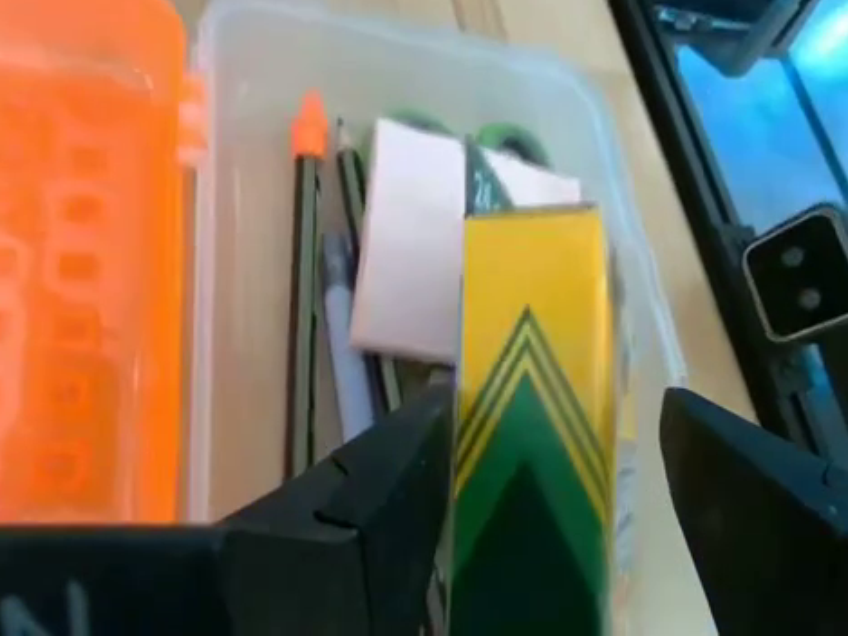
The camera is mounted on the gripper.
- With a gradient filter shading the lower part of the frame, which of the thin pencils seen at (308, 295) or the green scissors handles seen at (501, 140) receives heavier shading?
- the thin pencils
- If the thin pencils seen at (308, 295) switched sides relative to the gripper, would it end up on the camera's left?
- no
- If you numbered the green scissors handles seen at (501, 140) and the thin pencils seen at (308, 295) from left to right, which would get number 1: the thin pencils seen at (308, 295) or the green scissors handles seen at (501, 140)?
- the thin pencils
